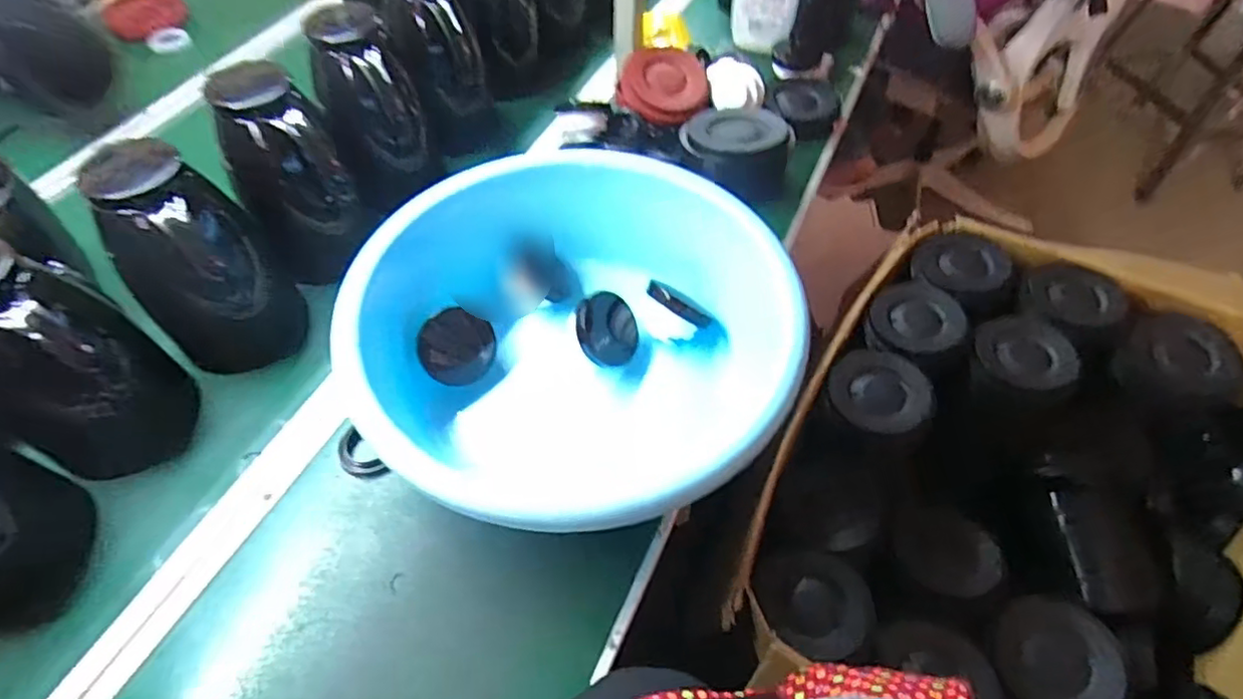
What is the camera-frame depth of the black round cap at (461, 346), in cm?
62.4
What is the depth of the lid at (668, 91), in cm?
85.2
